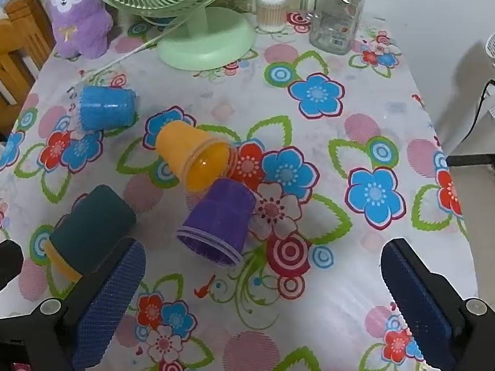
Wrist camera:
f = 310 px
<question>For a loop over y counting down from height-1 in top-left-origin pixel coordinates, which is reached first, the purple cup near (219, 220) or the blue cup near (106, 108)?</question>
<answer>the purple cup</answer>
<question>To help someone find the orange cup near (192, 155), should I tell them to look left of the blue cup near (106, 108) in the image?</question>
<answer>no</answer>
<question>A point further along the ray from the purple cup near (219, 220) past the blue cup near (106, 108) lies on which side of the blue cup near (106, 108), left or right?</question>
<answer>left</answer>
<question>In a Cartesian frame with y pointing up over the image, would subtracting the y of the purple cup near (219, 220) from the y of the blue cup near (106, 108) give a positive or negative number?</question>
<answer>positive</answer>
